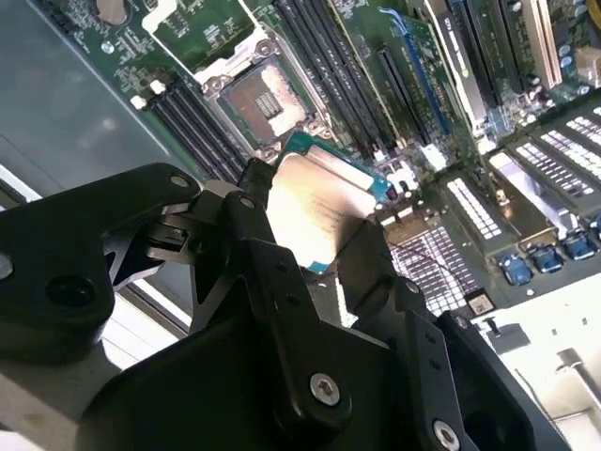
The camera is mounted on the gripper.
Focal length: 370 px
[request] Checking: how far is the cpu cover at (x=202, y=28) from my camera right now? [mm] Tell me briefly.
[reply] 266 millimetres, roughly.
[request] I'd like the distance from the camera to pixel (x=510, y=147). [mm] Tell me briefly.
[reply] Pixel (x=510, y=147) sits about 321 millimetres away.
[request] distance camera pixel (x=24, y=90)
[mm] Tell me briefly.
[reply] It's about 204 millimetres away.
